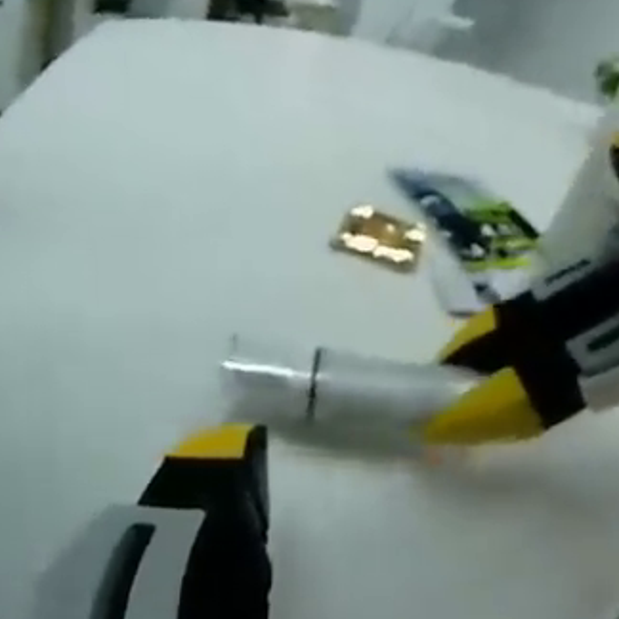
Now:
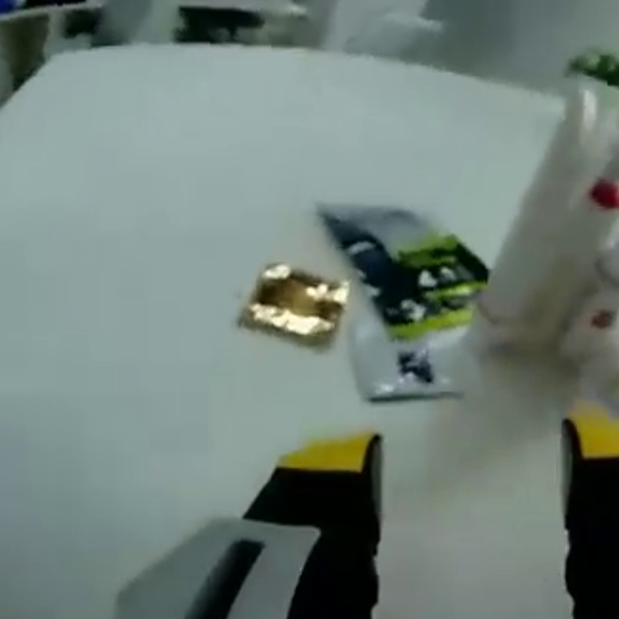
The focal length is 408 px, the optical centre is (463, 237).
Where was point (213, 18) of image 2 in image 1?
[242, 4]
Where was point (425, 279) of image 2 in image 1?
[487, 231]
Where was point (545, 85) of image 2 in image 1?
[569, 90]
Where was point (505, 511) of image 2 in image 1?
hidden
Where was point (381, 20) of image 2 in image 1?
[418, 14]
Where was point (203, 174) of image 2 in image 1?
[277, 131]
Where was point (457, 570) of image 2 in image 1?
[535, 457]
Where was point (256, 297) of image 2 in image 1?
[346, 228]
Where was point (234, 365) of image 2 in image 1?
[330, 281]
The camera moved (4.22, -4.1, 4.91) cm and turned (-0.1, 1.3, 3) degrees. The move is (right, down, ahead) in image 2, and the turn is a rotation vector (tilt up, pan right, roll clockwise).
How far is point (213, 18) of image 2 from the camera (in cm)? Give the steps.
Same point in image 1: (242, 4)
Lens distortion: too large to triangulate
Depth by eye: about 228.6 cm
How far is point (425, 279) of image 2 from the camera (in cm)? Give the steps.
Same point in image 1: (487, 231)
Lens distortion: small
With the camera's turn undone = (487, 231) rotated by (0.1, -1.3, -3) degrees = (477, 229)
Disparity in x = 477 - 425 = 52 px
Pixels from centre = 477 - 463 = 14 px
Depth = (focal length * move right - pixels from centre * move ahead) / disparity = (408 * 4.22 - 14 * 4.91) / 52 = (1721.76 - 68.74) / 52 = 1653.02 / 52 = 31.8 cm
